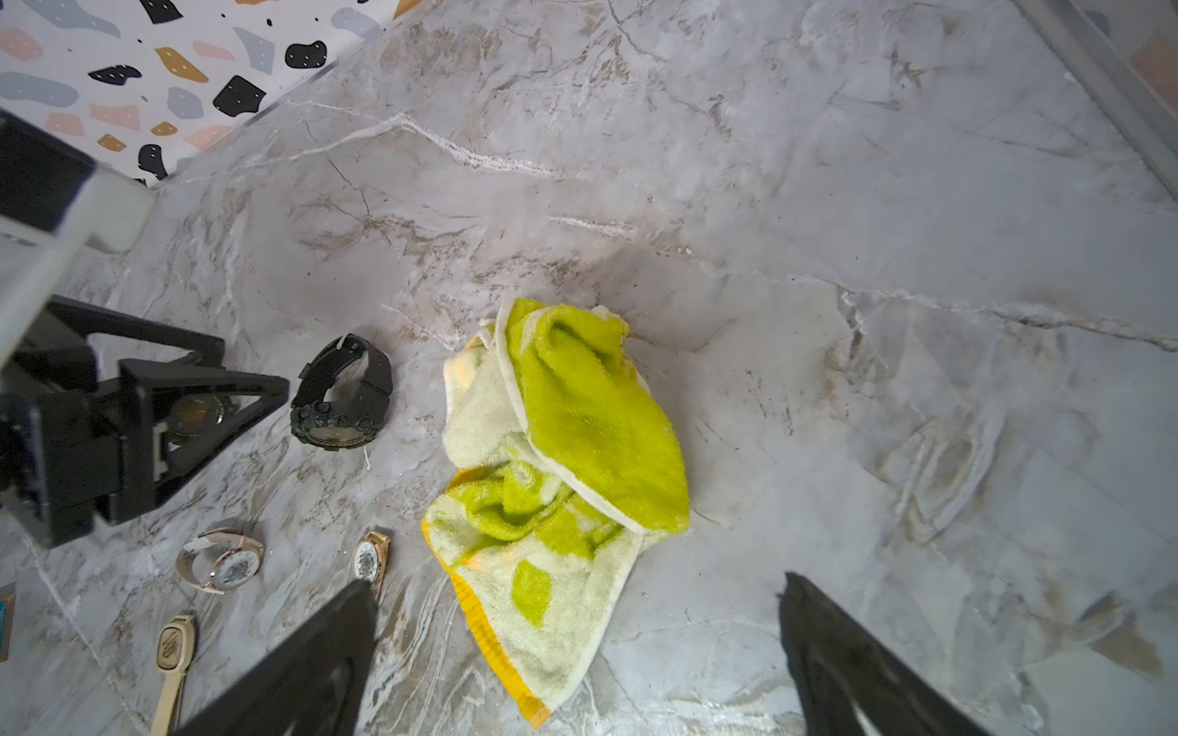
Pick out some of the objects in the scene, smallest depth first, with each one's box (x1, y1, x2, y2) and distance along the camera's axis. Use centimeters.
- green and white towel: [422, 299, 688, 728]; 21.2 cm
- beige strap wristwatch: [353, 530, 390, 599]; 28.9 cm
- black wristwatch: [291, 334, 393, 451]; 29.5 cm
- beige strap wristwatch: [176, 529, 264, 594]; 31.6 cm
- beige strap wristwatch: [150, 615, 196, 736]; 33.4 cm

